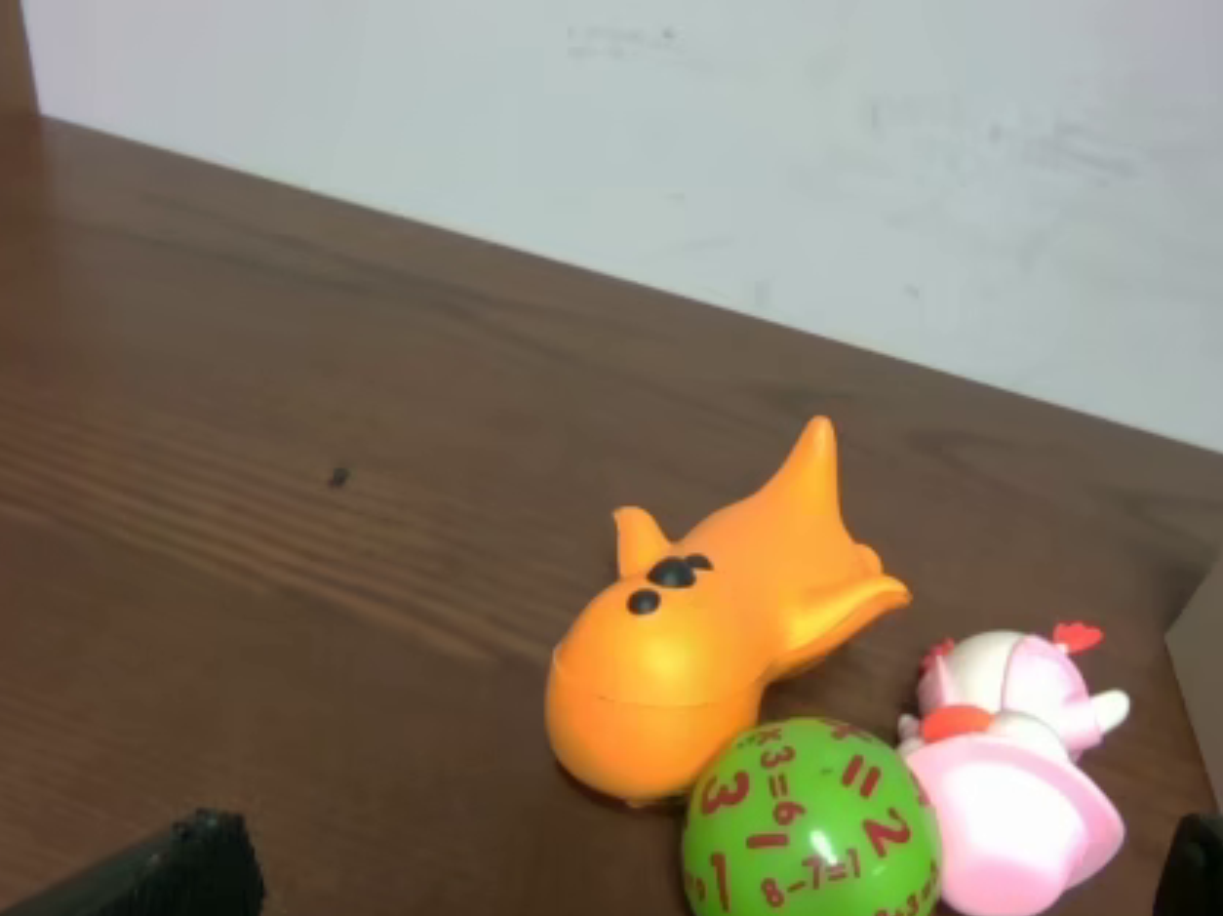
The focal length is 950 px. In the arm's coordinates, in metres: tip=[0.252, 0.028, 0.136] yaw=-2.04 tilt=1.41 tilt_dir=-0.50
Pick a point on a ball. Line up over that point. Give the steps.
Ball: at (814, 858)
Going straight down, the gripper lands: below the picture
Error right in the picture ≈ 0.049 m
Error up in the picture ≈ 0.073 m
Picture right, in the arm's axes = (cos(yaw), sin(yaw)) = (cos(-2.04), sin(-2.04)) = (-0.452, -0.892)
Picture up, in the arm's axes = (-sin(yaw), cos(yaw)) = (0.892, -0.452)
Move = error right × picture right + error up × picture up = 0.049 × (-0.452, -0.892) + 0.073 × (0.892, -0.452) = (0.043, -0.077) m
New position = tip + move = (0.252, 0.028) + (0.043, -0.077) = (0.295, -0.049) m
Length of the move = √(0.043² + (-0.077)²) = 0.088 m
Lined up already (within 0.02 m)? 0.088 ≥ 0.02, so no
